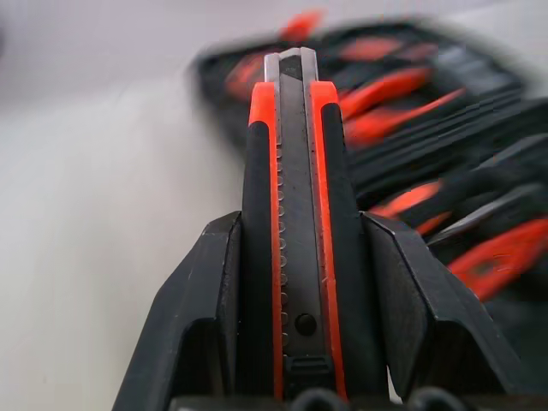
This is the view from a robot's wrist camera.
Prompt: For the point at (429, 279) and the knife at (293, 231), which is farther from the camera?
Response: knife at (293, 231)

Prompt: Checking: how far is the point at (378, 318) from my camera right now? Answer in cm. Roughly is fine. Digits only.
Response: 7

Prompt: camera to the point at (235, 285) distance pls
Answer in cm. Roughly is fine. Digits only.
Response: 7

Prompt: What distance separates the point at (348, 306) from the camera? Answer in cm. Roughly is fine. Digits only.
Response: 7

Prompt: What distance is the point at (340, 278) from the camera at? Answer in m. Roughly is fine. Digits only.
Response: 0.08

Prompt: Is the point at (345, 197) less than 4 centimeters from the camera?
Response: nope

